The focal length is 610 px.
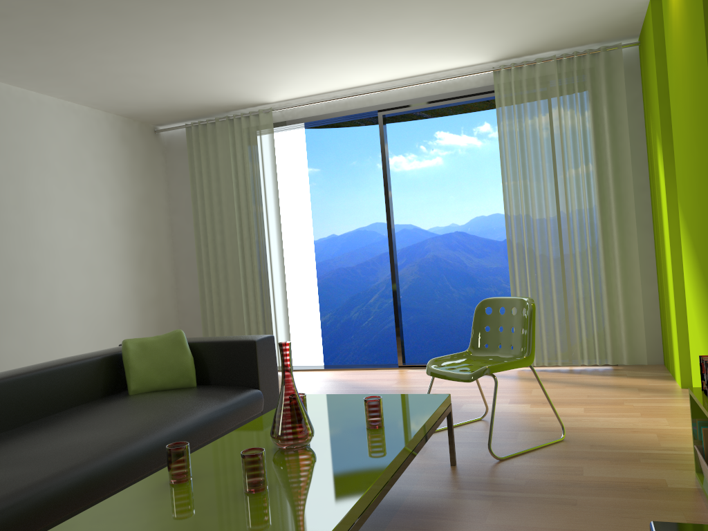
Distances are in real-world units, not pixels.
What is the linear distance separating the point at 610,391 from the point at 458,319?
24.7 feet

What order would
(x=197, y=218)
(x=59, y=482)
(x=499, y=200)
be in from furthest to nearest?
(x=499, y=200)
(x=197, y=218)
(x=59, y=482)

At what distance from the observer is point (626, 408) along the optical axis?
3.74m

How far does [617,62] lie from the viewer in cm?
490

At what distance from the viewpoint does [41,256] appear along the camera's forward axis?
16.3 feet

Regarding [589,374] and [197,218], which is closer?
[589,374]

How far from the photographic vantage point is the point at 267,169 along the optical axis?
6002mm

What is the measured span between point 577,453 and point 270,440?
1.60 meters

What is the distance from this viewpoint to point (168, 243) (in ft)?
21.4

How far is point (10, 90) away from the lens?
4812 millimetres

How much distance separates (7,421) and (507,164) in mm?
4093

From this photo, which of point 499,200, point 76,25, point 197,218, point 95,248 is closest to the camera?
point 76,25

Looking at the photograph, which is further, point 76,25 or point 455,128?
point 455,128

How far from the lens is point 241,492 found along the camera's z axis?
1.89 metres

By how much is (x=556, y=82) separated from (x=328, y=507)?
4350 millimetres

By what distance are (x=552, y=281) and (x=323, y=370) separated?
2327 millimetres

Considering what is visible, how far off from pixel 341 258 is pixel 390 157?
2.20 meters

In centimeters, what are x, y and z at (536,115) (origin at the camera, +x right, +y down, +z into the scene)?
(154, -126, 515)

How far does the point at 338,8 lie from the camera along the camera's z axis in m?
3.88

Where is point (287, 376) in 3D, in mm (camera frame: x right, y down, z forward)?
(-250, 416, 2299)

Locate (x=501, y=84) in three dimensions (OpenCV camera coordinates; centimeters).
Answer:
(126, -155, 522)

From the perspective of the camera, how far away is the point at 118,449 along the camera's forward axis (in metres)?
2.50

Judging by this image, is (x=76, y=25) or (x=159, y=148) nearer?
(x=76, y=25)
